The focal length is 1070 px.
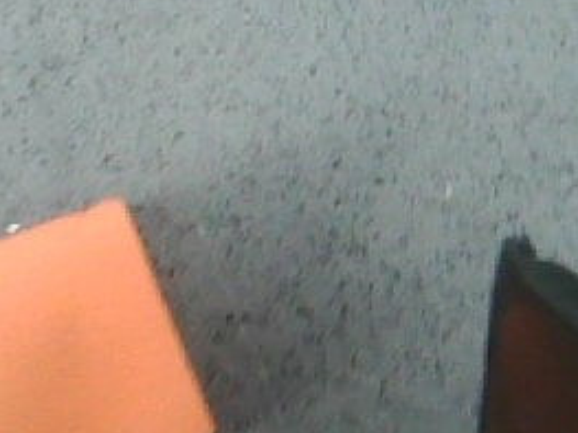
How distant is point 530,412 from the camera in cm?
10.9

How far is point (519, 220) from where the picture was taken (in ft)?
1.133

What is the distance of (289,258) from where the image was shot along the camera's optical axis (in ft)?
1.079

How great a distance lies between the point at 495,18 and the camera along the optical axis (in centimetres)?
37.4

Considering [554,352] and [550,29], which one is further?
[550,29]

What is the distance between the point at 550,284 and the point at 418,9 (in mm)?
275

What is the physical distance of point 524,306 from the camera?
0.359 ft

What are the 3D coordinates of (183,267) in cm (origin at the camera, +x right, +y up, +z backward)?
(-3.1, -1.5, -32.2)

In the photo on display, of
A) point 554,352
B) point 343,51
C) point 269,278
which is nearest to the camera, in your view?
point 554,352

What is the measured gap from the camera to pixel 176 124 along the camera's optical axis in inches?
13.36

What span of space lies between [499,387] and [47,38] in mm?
259

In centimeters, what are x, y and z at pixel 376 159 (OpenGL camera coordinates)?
(2.8, 1.8, -34.6)

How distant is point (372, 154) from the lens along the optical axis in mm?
346

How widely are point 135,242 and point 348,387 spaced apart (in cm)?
8.9

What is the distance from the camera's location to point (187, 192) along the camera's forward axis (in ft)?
1.087

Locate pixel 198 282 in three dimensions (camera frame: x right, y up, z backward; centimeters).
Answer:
(-2.7, -1.9, -32.1)

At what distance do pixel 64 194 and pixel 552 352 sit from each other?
0.784 ft

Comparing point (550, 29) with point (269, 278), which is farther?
point (550, 29)

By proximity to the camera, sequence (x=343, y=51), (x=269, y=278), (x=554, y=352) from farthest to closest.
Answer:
1. (x=343, y=51)
2. (x=269, y=278)
3. (x=554, y=352)

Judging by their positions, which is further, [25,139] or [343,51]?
[343,51]

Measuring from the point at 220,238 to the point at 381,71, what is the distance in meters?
0.081

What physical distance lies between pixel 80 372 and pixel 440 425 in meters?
0.117

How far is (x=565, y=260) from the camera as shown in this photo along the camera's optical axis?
343mm
